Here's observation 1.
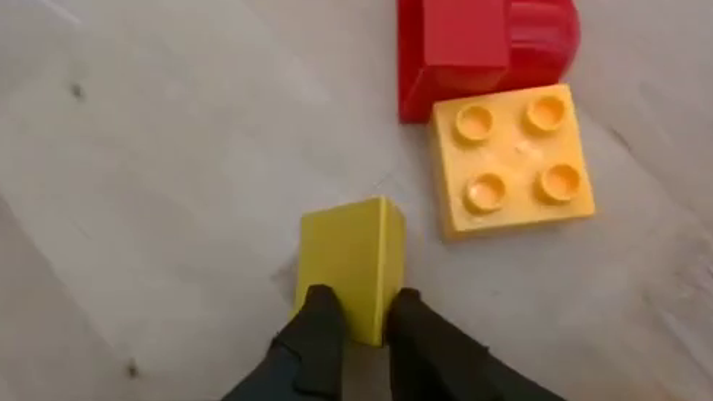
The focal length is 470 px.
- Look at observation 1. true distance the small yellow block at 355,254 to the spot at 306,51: 47 millimetres
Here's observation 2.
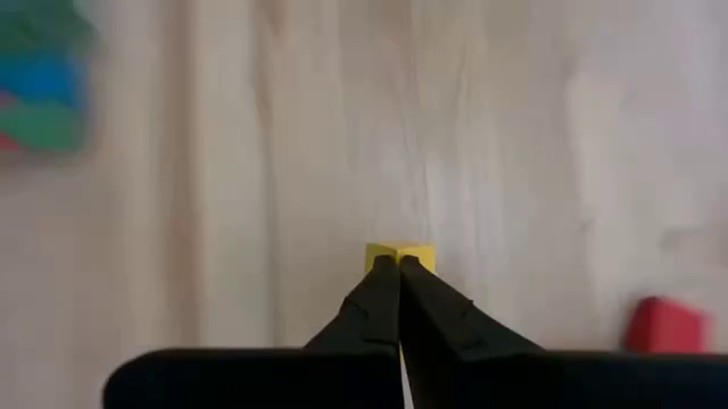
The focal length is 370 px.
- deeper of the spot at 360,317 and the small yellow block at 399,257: The small yellow block at 399,257
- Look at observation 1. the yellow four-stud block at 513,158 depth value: 96 millimetres
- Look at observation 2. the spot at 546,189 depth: 215 millimetres
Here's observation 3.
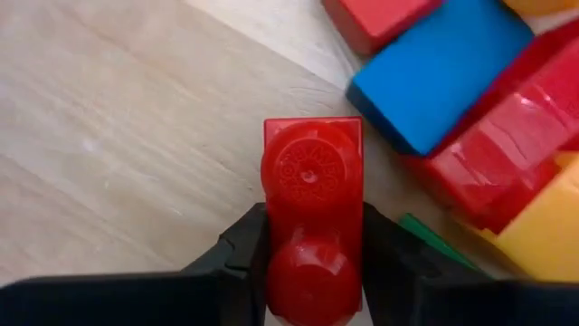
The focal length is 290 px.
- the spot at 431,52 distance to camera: 76 millimetres
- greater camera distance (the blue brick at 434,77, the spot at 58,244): The spot at 58,244
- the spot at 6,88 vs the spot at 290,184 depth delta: 38 millimetres
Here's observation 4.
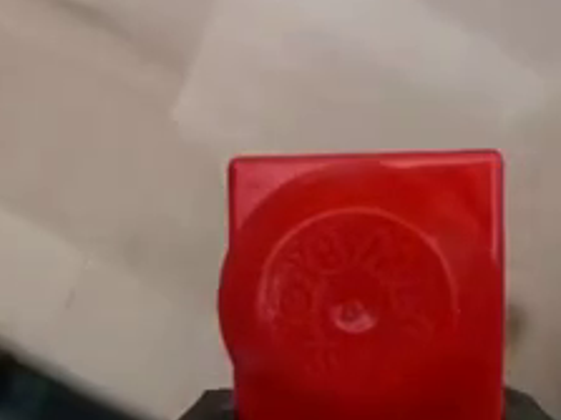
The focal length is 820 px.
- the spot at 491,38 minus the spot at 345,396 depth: 168 millimetres
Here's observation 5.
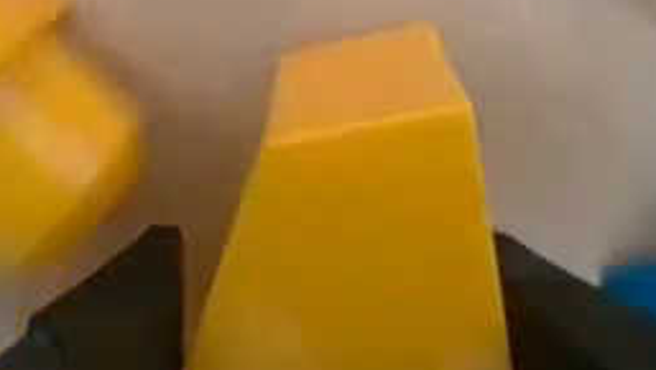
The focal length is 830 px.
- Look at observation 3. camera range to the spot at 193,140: 102 millimetres
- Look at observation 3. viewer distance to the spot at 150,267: 109 millimetres
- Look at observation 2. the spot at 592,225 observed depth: 213 millimetres
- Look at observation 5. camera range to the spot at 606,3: 114 millimetres
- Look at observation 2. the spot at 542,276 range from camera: 212 millimetres
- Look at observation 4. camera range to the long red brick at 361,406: 70 millimetres
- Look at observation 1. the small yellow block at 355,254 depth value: 95 millimetres
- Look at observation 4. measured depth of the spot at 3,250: 262 millimetres
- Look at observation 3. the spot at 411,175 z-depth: 96 millimetres
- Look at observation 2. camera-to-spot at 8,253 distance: 215 millimetres
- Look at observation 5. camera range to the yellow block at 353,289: 80 millimetres
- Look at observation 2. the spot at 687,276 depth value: 211 millimetres
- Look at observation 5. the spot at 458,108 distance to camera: 76 millimetres
